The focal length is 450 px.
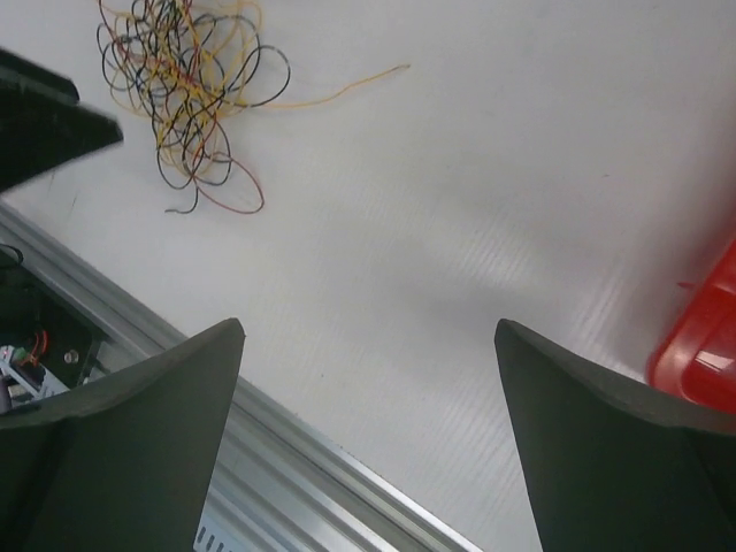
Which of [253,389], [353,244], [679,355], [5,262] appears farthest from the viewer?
[5,262]

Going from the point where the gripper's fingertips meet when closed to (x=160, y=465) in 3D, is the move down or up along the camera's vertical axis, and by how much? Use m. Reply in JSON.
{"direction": "down", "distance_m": 0.021}

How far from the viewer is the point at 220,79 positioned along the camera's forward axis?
1.245ft

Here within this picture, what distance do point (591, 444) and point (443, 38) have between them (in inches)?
11.91

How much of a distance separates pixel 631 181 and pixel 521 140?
7.1 cm

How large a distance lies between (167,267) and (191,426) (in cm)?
33.1

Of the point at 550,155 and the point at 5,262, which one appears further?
the point at 5,262

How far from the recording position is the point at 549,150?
0.942 ft

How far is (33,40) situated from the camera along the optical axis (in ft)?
1.526

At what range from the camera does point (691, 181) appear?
0.259 metres

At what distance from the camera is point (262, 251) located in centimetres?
36.7

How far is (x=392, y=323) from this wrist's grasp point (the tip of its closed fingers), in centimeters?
18.0

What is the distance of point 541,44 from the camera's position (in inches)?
11.32

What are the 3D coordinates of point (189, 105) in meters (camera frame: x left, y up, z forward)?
(0.158, 0.155, 0.391)

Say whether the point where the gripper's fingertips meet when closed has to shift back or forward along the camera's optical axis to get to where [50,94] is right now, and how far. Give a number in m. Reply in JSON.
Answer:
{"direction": "forward", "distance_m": 0.039}

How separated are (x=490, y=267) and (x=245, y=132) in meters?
0.228

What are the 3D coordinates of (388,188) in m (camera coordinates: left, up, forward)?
(-0.014, 0.068, 0.327)

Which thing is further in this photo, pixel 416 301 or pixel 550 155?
pixel 416 301

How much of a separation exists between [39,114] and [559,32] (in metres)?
0.291

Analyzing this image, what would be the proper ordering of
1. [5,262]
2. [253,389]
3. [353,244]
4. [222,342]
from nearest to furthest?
[222,342] → [353,244] → [253,389] → [5,262]

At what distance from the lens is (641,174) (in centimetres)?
26.8

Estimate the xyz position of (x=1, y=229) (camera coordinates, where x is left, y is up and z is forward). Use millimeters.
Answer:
(407, 58, 492)

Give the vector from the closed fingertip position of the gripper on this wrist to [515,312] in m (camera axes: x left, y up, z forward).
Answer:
(-0.098, -0.002, 0.147)

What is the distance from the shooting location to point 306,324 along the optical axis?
354mm

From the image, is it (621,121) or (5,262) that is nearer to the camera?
(621,121)

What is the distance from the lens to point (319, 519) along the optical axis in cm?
35.3

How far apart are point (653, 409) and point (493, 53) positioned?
0.286 meters
